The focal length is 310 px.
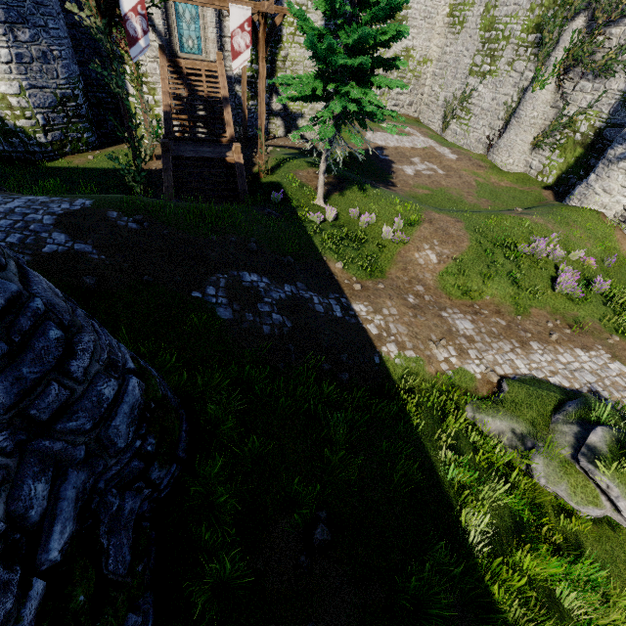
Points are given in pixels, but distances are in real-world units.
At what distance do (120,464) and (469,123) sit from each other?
37666 millimetres

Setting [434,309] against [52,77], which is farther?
[52,77]

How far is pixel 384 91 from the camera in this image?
34.3 meters

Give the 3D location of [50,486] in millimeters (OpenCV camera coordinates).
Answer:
(-2430, 1607, 2896)

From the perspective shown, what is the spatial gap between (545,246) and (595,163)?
13.1 m

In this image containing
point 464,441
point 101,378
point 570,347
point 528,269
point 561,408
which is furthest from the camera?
point 528,269

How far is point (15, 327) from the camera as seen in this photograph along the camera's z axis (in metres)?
2.56

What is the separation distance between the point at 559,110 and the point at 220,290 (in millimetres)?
28715

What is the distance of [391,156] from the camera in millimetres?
25406

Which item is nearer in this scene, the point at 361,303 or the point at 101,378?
the point at 101,378

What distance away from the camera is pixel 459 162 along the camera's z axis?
25.8 m

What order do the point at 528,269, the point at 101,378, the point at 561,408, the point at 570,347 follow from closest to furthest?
the point at 101,378 < the point at 561,408 < the point at 570,347 < the point at 528,269

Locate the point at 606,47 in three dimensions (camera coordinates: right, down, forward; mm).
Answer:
(18591, -16796, 19797)

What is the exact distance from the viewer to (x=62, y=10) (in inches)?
720

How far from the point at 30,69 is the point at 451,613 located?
25.7m

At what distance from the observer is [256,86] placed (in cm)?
2234

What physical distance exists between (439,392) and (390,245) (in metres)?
7.51

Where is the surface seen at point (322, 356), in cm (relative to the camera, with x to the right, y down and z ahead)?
(24, 114, 822)

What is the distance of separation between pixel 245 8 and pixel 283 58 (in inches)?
544

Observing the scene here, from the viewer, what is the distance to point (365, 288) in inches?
454

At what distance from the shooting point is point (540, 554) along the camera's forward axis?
5.54 meters

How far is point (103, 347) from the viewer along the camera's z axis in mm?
3697

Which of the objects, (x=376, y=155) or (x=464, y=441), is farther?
(x=376, y=155)
